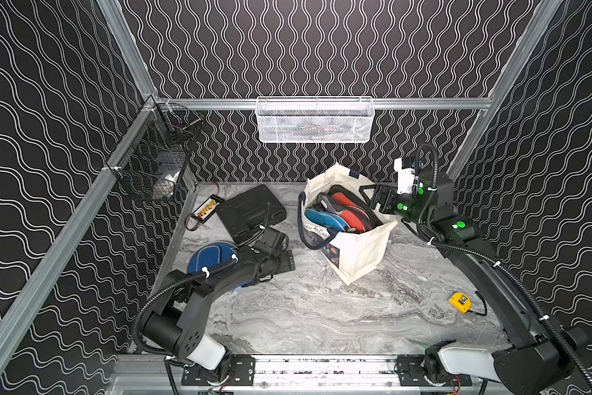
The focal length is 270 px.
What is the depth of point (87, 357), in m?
0.670
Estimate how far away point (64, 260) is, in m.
0.566
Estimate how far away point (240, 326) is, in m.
0.843
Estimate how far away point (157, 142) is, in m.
1.008
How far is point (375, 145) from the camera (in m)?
1.119
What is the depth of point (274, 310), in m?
0.875
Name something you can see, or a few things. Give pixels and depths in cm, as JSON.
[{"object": "dark grey paddle case", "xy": [340, 198], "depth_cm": 99.4}, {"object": "teal paddle case", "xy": [318, 217], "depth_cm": 95.5}, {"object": "red paddle case", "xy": [357, 216], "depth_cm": 87.8}, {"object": "cream canvas tote bag", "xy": [337, 216], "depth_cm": 87.8}, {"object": "black plastic case", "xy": [237, 214], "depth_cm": 104.7}]
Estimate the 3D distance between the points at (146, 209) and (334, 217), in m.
0.643
